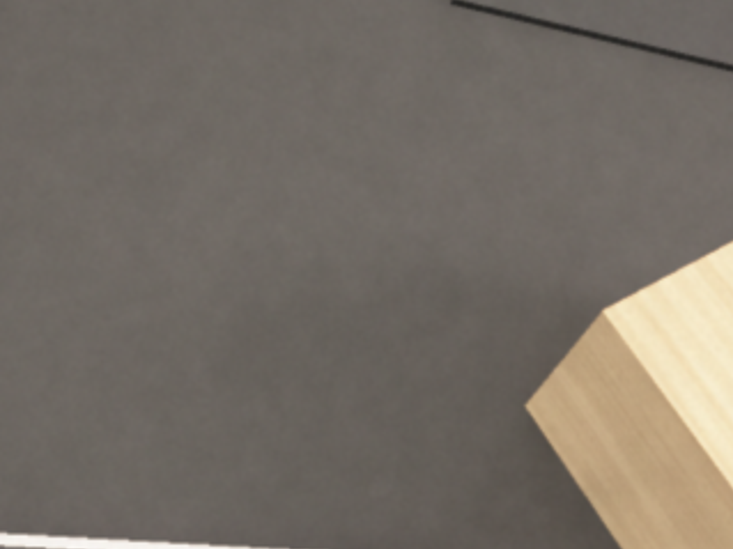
Operator: depth from camera for pixel [587, 295]
No need to be exact. Say it as you would aloud.
Robot: Nineteen centimetres
Operator: Which one is more in the foreground, pixel [623, 88] or pixel [299, 313]?
Robot: Pixel [299, 313]
Operator: Depth estimate for pixel [463, 210], please. No need to be exact. Say it as you would aloud.
Robot: Twenty centimetres
Operator: What's the straight distance from pixel [463, 210] over to pixel [587, 295]? No need to be exact. Say it as you would aloud.
Robot: Three centimetres
